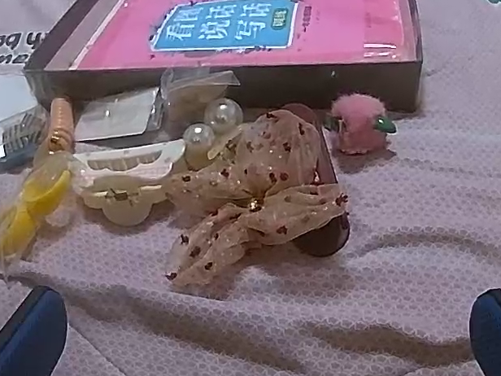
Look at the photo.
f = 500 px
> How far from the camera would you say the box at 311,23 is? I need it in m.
0.425 m
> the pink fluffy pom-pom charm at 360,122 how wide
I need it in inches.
1.3 in
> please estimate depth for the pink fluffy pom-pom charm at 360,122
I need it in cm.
29.0 cm
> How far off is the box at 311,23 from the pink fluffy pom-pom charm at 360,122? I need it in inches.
6.6 in
